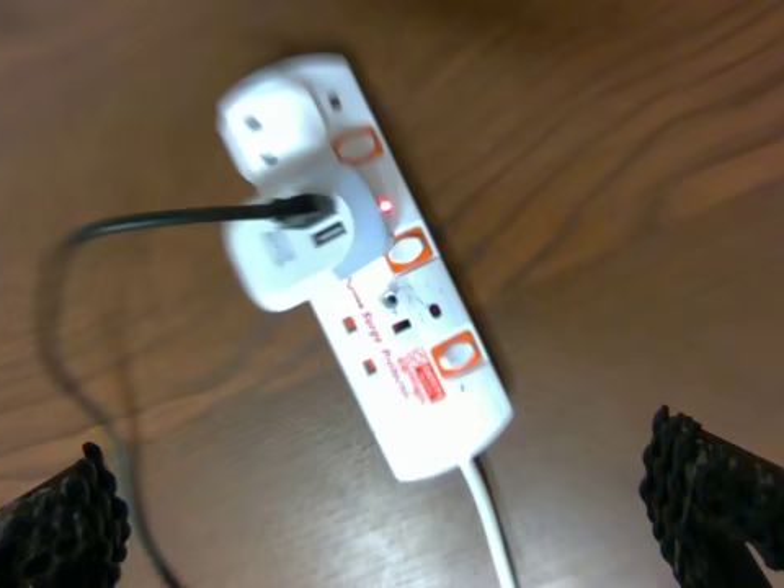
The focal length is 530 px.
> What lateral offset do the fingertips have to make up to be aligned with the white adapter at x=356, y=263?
left: 0.4 cm
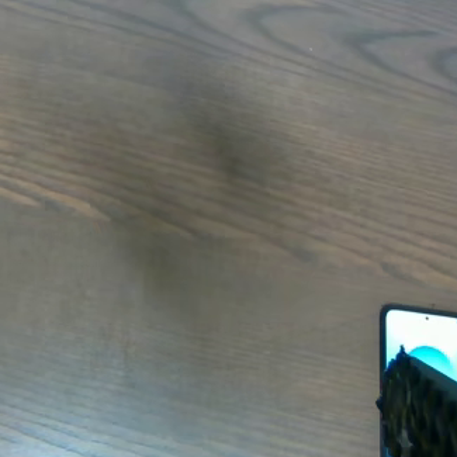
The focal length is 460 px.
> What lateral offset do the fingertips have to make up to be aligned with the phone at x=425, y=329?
right: 20.2 cm
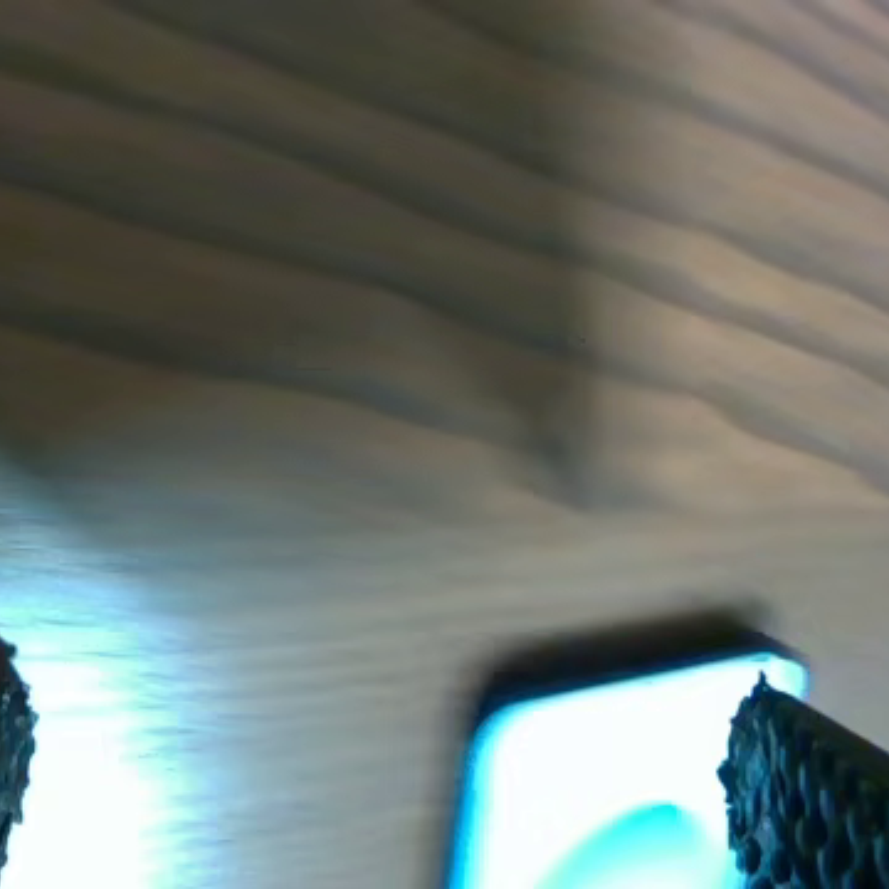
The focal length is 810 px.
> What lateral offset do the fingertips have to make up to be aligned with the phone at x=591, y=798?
right: 3.8 cm
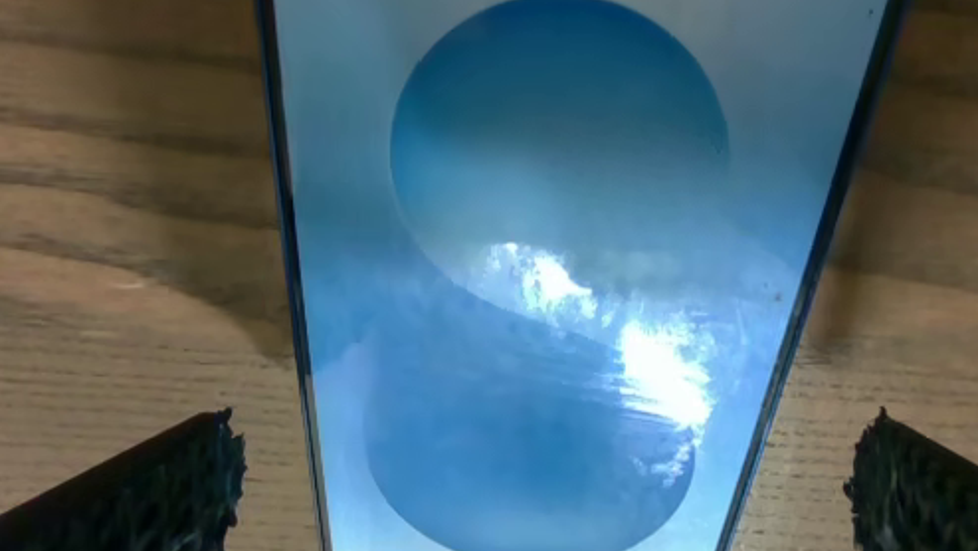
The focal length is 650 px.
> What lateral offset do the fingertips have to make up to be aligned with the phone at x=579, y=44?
right: 0.4 cm
